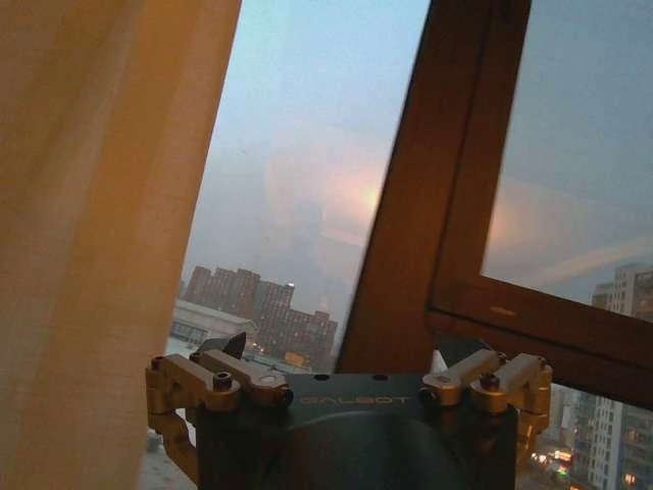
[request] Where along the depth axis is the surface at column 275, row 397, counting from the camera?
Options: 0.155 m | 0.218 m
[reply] 0.218 m
